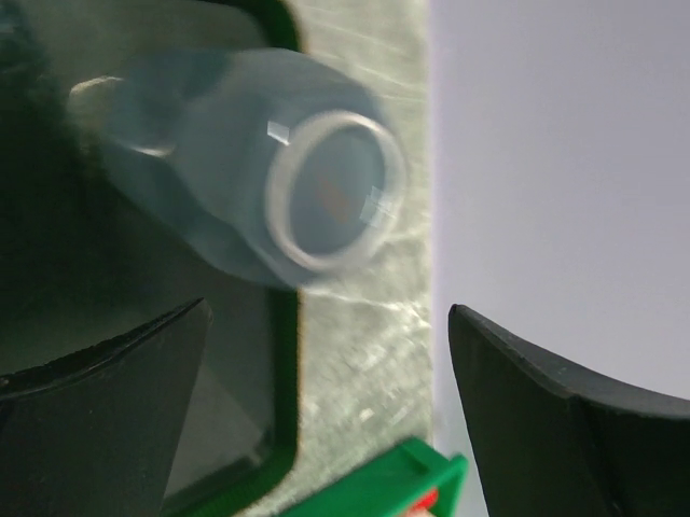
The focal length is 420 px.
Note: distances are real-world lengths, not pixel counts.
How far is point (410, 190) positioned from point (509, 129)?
82 mm

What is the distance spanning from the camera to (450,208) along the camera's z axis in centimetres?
33.8

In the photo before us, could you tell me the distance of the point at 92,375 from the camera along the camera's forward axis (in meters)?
0.08

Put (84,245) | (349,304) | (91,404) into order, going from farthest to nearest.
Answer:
(349,304)
(84,245)
(91,404)

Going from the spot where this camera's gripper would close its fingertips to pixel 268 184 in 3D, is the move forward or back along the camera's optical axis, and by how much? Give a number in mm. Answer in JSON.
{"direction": "back", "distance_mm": 40}

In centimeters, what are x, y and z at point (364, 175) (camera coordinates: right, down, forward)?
(0.6, -2.6, 12.8)

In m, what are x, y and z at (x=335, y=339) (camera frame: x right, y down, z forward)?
(-0.006, 0.060, 0.323)

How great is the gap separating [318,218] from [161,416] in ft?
0.23

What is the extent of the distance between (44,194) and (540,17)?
0.26 metres

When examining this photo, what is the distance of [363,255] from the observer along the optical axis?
13.7 centimetres

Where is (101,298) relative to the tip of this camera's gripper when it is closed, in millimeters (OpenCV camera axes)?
(-109, 0, 50)

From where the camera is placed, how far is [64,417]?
74 mm

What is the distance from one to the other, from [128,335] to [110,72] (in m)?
0.12

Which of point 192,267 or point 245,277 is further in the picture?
point 192,267

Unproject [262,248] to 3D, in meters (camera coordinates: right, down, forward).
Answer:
(-0.022, -0.004, 0.114)

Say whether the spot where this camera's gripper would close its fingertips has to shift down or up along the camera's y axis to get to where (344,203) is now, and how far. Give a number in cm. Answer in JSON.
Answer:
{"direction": "up", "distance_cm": 3.5}

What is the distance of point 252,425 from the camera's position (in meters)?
0.29

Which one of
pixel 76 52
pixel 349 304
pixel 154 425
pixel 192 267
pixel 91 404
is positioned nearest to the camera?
pixel 91 404

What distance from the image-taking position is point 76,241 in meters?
0.18

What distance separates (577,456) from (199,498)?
286 millimetres

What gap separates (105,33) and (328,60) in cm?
11.5

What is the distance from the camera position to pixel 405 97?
0.938ft

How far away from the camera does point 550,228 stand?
10.87 inches

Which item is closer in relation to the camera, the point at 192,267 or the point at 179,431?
the point at 179,431

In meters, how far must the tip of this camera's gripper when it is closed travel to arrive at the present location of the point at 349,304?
0.17

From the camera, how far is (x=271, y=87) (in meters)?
0.11

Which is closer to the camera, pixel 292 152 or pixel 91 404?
pixel 91 404
